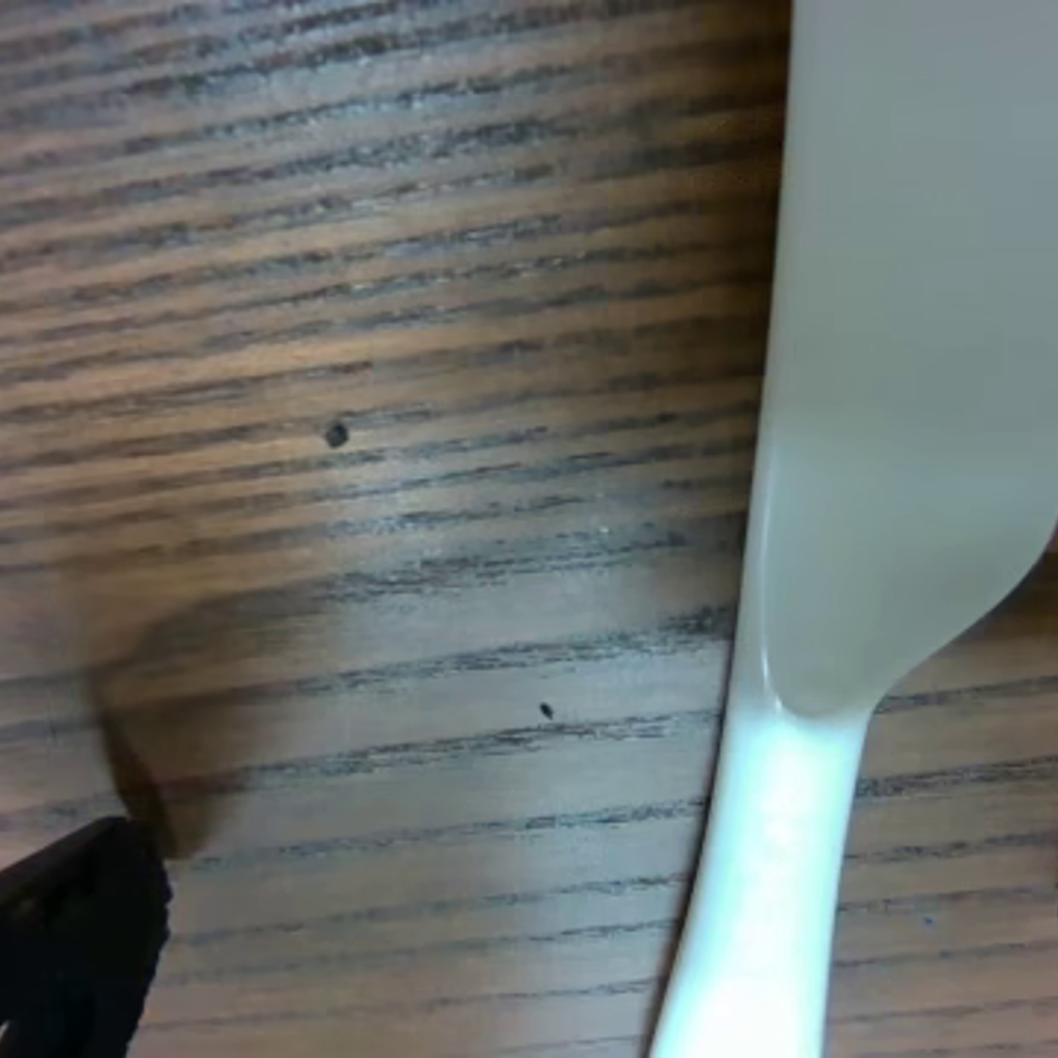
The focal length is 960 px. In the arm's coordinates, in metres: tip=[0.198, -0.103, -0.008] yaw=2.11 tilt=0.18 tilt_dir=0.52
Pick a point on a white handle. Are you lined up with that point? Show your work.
White handle: pixel (742, 1009)
Where the gripper would land: (598, 849)
Gap right in the image ~ 0.017 m
Gap up in the image ~ -0.023 m
Image right, in the arm's axes = (cos(yaw), sin(yaw)) = (cos(2.11), sin(2.11)) = (-0.513, 0.858)
Image up, in the arm's axes = (-sin(yaw), cos(yaw)) = (-0.858, -0.513)
Move = gap right * image right + gap up * image up = 0.017 * (-0.513, 0.858) + (-0.023) * (-0.858, -0.513) = (0.011, 0.026) m
Target = tip + move = (0.198, -0.103) + (0.011, 0.026) = (0.209, -0.077) m
Distance to move = sqrt(0.011**2 + 0.026**2) = 0.028 m
Lined up (within 0.02 m)? 0.028 >= 0.02, so no
